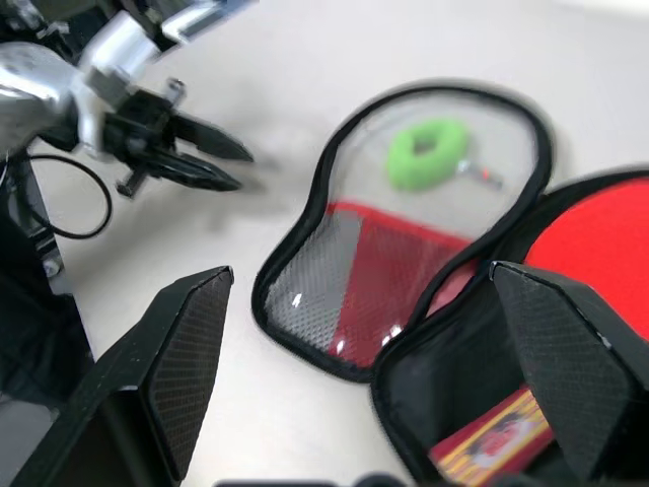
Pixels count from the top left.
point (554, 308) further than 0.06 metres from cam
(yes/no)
Yes
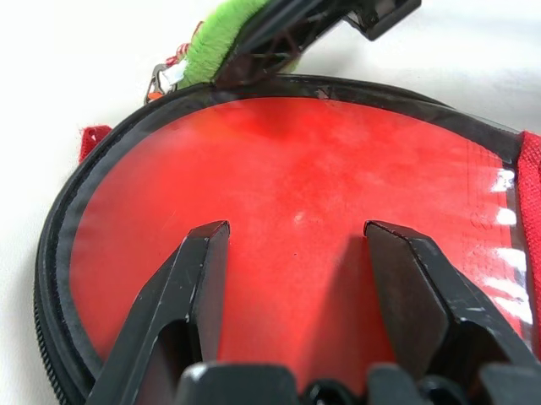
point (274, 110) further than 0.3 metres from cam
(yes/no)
No
